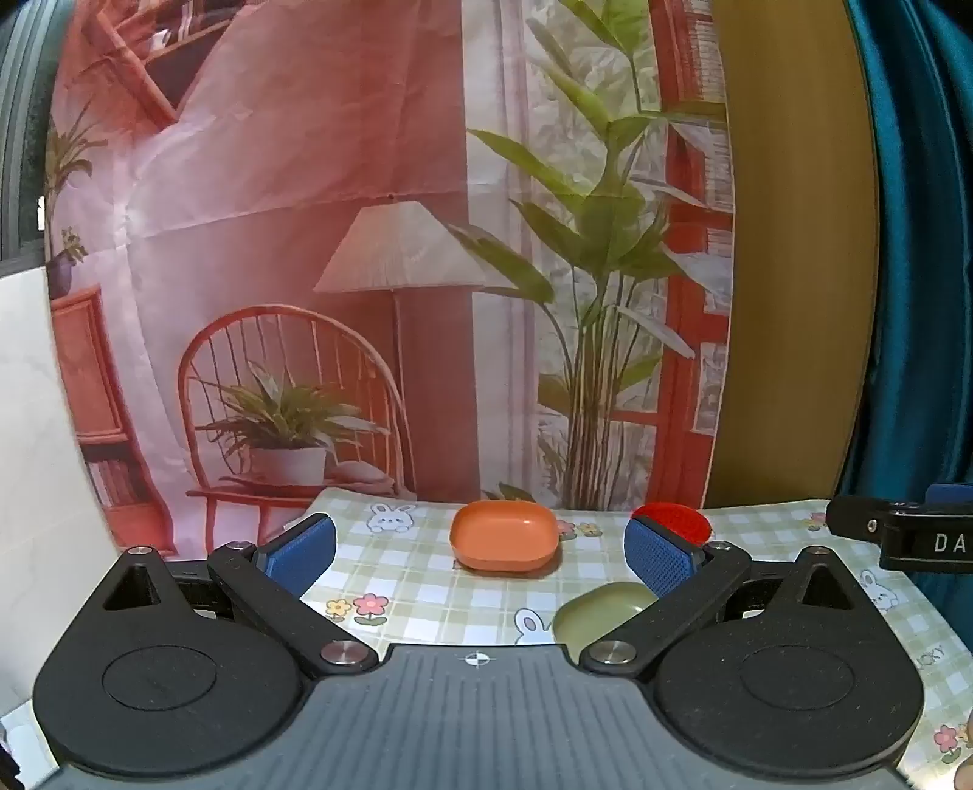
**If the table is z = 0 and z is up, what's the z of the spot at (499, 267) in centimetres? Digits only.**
37.5

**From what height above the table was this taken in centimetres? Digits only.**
39.6

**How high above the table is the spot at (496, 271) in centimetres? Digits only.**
36.9

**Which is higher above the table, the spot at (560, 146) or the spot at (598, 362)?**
spot at (560, 146)

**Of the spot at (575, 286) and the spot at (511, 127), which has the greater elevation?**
spot at (511, 127)

